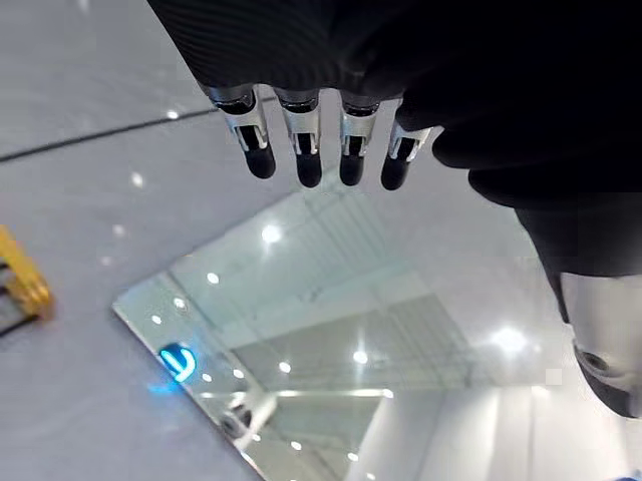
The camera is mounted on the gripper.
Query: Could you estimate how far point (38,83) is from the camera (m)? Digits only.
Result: 0.375
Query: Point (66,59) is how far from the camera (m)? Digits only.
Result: 0.406
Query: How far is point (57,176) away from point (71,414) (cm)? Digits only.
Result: 26.4
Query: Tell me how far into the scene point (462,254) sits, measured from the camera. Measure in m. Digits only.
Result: 0.964
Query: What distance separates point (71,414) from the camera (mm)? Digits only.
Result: 298
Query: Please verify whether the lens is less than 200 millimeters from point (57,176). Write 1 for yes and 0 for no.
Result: 0
